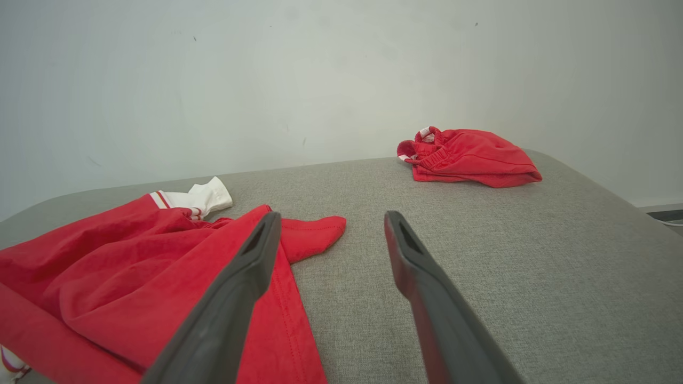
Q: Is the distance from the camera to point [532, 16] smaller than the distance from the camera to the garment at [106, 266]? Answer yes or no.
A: No
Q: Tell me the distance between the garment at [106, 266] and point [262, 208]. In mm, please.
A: 164 mm
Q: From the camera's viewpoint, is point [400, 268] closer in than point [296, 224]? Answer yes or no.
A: Yes
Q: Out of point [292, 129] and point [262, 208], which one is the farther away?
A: Point [292, 129]
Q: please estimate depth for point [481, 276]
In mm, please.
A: 214 mm
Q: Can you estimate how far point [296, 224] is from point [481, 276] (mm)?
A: 182 mm
